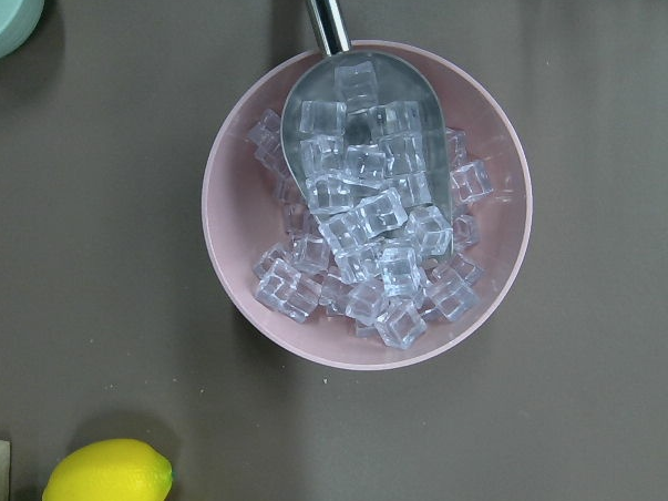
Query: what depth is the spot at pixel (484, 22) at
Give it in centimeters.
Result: Approximately 39.9 cm.
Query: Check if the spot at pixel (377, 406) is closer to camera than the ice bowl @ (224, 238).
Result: No
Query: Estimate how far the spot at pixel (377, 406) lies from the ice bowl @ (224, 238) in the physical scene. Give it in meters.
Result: It comes to 0.184 m.
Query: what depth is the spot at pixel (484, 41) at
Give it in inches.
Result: Its depth is about 15.7 in.
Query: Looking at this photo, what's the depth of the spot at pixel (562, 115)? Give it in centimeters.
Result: Close to 39.8 cm.
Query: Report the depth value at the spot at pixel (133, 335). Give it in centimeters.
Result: Looks like 40.7 cm.
